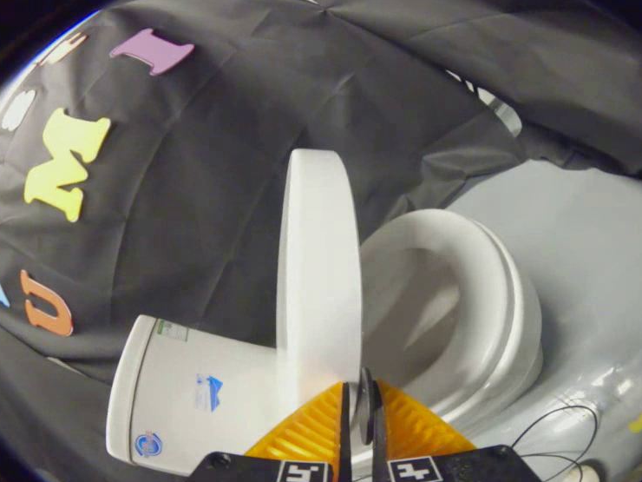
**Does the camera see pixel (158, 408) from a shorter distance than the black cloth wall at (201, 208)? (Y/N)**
Y

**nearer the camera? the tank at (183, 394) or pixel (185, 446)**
Comparing how far the tank at (183, 394) and pixel (185, 446) are from the camera, the nearer is pixel (185, 446).

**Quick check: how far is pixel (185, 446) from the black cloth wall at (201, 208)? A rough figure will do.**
Pixel (185, 446) and the black cloth wall at (201, 208) are 80 centimetres apart.

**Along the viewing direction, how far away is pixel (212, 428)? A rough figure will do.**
Seen from the camera, pixel (212, 428) lies at a depth of 34 centimetres.

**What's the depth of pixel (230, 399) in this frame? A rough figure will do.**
The range from the camera to pixel (230, 399) is 42 centimetres.

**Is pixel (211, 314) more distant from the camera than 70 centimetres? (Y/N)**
Y

